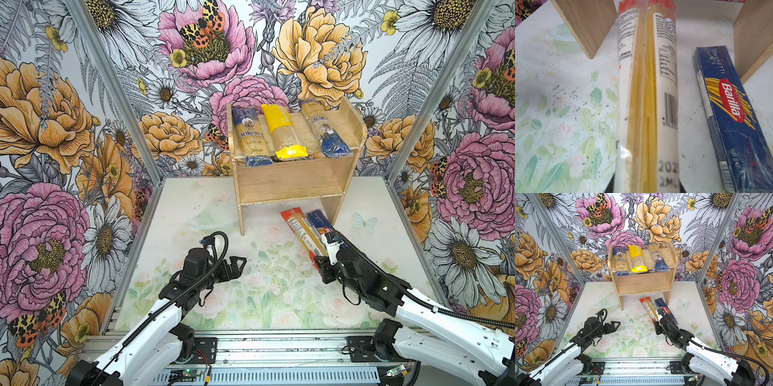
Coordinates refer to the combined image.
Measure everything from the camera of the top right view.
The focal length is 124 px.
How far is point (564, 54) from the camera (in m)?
0.39
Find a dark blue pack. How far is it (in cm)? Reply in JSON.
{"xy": [735, 118], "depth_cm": 20.2}
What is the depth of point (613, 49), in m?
0.37
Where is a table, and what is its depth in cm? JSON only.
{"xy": [527, 87], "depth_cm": 34.4}
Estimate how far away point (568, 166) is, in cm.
24.1
